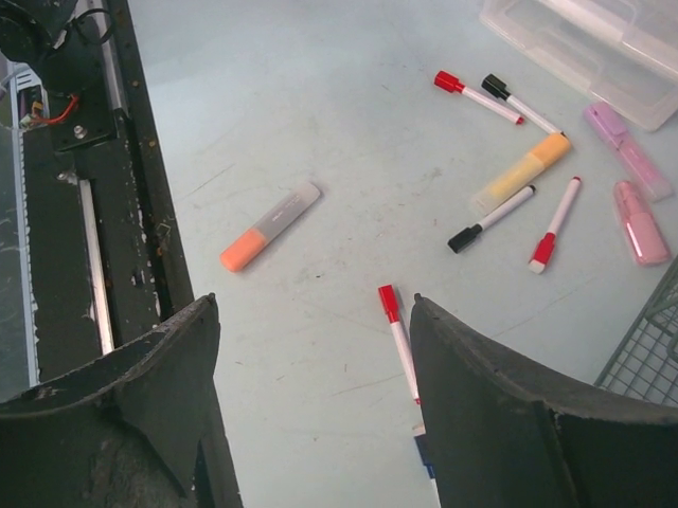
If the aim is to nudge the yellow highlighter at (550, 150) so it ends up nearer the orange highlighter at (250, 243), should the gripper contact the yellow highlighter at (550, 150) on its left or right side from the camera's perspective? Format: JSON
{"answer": "right"}
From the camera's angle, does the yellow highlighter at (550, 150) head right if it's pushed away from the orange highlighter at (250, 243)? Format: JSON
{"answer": "yes"}
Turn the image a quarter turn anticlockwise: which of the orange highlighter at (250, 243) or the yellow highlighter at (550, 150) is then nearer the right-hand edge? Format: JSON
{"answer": "the orange highlighter"}
